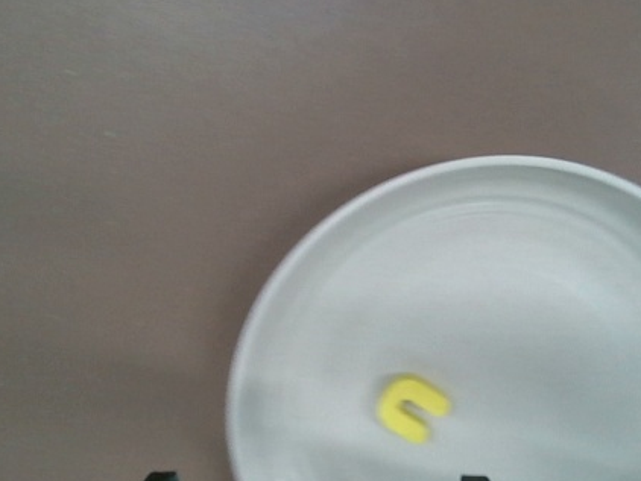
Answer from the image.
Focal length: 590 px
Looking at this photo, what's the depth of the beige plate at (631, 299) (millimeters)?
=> about 215 millimeters
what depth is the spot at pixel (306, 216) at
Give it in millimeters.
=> about 231 millimeters
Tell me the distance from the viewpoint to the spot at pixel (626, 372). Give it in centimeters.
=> about 22.0 centimeters
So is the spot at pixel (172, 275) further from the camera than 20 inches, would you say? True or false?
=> false
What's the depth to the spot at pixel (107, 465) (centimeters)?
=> about 25.1 centimeters
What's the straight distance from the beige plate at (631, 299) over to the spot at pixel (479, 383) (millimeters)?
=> about 66 millimeters
